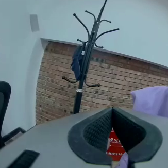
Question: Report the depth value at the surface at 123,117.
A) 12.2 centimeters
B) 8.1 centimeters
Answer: B

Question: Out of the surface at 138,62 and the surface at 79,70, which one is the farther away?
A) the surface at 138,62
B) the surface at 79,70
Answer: A

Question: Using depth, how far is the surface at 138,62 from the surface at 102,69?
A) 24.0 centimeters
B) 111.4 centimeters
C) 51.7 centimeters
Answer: C

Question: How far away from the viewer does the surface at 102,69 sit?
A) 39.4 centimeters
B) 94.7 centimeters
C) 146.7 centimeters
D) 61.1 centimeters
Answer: B

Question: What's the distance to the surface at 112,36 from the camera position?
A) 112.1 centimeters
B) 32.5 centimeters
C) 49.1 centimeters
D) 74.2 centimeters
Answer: D

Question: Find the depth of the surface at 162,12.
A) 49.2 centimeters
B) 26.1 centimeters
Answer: A

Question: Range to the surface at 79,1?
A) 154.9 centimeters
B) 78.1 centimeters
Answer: B

